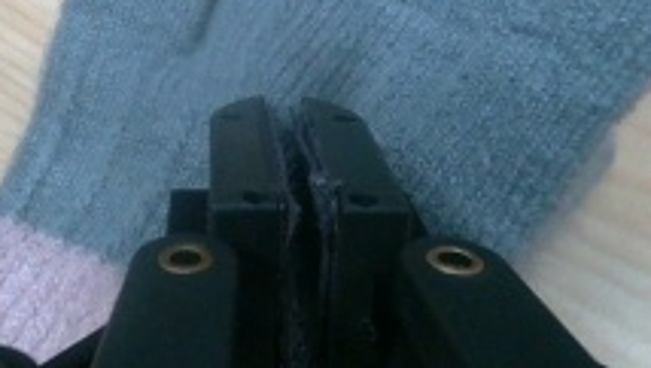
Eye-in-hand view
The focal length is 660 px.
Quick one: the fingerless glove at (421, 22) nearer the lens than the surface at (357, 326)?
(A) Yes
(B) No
B
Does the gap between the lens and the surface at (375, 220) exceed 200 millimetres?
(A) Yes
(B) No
B
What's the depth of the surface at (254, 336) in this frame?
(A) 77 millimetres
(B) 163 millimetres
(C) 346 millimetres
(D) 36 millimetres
A
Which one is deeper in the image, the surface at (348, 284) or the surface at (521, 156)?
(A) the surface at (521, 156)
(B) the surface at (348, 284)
A
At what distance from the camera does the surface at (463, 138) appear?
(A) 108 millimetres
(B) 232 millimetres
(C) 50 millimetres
A
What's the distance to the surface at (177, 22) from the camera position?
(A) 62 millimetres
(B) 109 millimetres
B
